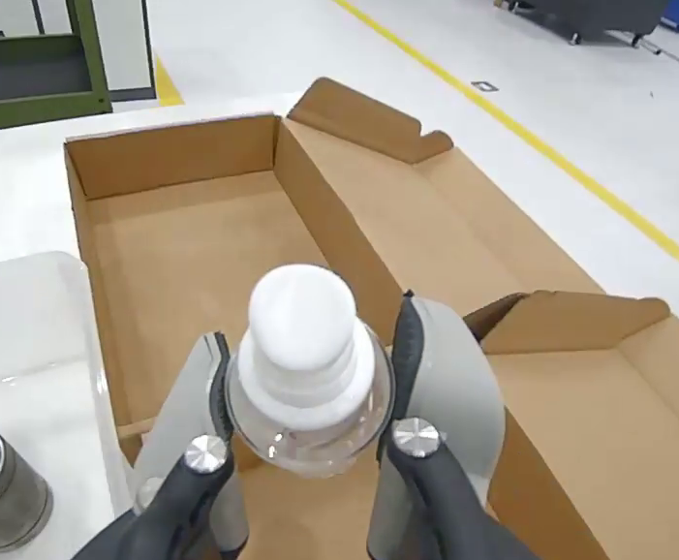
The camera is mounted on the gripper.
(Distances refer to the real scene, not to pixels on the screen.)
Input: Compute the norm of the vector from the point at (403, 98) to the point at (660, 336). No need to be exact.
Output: ~2.06 m.
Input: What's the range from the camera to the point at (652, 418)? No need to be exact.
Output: ~0.36 m.
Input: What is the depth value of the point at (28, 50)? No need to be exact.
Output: ~1.10 m.
